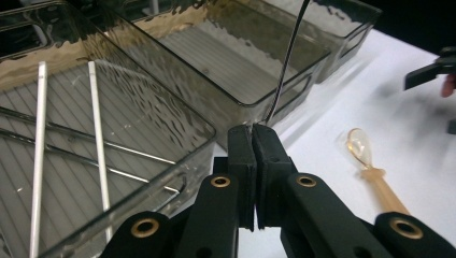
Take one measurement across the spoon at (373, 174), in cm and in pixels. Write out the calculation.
Real span ≈ 2.0 cm
Edges: (366, 179), (383, 170)
Apparent span = √((383 - 366)² + (179 - 170)²) = 19 px
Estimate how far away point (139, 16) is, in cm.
34.8
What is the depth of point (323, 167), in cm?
25.4
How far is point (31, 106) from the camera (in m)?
0.26
